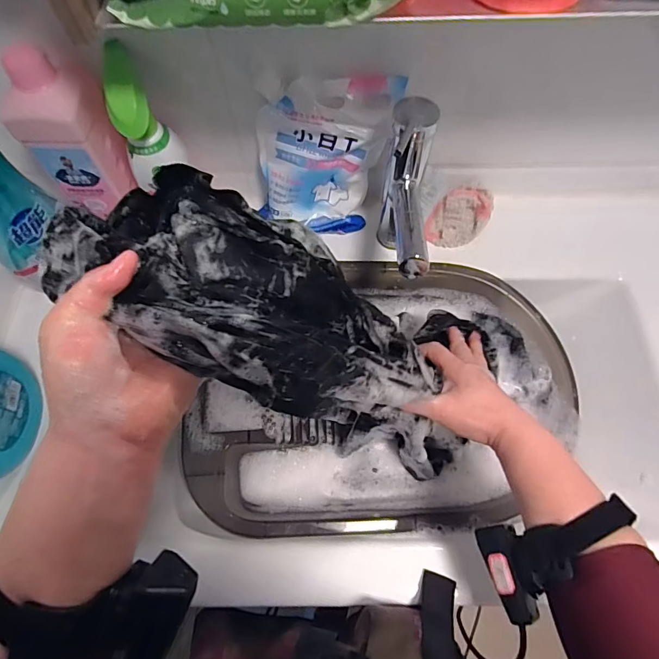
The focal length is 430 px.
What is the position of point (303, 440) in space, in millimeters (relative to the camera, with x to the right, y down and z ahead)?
(-32, 132, 515)

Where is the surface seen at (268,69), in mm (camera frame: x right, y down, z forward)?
(-64, -271, 448)

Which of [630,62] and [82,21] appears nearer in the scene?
[82,21]

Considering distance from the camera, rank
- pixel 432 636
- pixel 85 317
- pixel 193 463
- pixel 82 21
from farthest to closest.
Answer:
pixel 193 463 → pixel 432 636 → pixel 82 21 → pixel 85 317

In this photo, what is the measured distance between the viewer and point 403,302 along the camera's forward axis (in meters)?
0.610

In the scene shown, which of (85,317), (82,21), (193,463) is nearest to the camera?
(85,317)

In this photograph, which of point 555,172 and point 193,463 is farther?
point 555,172

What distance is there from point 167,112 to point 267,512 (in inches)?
18.61

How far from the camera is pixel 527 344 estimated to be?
0.571 m

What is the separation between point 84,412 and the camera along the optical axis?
0.740 feet

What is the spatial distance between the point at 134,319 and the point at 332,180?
392 mm

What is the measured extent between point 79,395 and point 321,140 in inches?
16.17

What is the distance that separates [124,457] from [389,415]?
265mm

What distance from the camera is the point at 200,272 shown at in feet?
0.841

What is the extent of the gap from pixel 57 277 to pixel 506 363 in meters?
0.515

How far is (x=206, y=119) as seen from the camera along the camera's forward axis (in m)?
0.533

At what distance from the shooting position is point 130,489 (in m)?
0.240

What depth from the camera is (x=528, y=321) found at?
574mm

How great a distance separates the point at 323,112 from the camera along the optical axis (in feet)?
1.583

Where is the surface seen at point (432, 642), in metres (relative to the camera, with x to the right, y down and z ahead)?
(0.088, 0.268, 0.368)

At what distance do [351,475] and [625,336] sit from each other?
0.393 m

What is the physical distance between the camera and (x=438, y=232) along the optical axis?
0.591 metres
